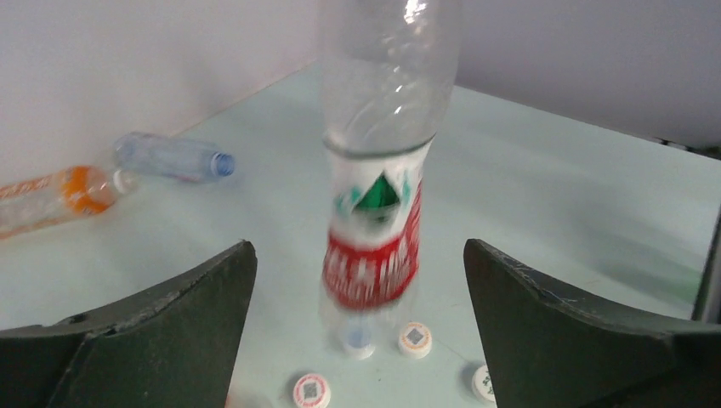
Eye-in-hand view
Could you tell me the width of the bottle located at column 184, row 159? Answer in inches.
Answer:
2.2
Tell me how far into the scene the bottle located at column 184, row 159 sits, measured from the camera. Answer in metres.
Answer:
0.493
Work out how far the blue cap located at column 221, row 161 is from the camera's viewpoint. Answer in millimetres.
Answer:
492
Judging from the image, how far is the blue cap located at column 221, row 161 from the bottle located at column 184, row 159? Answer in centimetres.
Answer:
5.2
